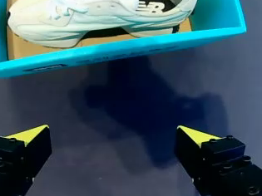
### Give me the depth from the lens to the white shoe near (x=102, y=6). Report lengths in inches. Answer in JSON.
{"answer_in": 7}

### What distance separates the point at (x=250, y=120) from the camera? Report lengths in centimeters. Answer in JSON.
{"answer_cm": 37}

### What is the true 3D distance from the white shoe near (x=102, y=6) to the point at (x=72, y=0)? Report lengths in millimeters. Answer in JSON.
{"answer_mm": 42}

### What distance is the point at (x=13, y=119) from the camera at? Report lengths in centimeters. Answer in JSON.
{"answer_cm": 28}

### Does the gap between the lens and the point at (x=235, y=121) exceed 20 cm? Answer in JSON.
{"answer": true}

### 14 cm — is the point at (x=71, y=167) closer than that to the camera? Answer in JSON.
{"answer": false}

